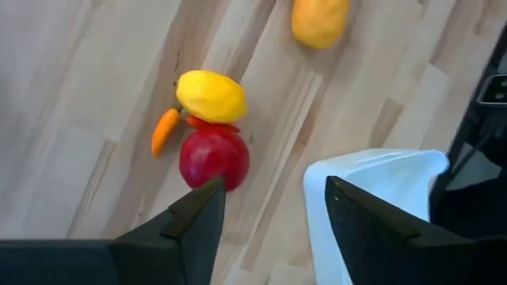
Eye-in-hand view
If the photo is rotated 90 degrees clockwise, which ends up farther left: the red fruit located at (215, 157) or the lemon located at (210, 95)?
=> The red fruit.
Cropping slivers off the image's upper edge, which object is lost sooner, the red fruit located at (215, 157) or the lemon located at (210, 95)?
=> The lemon.
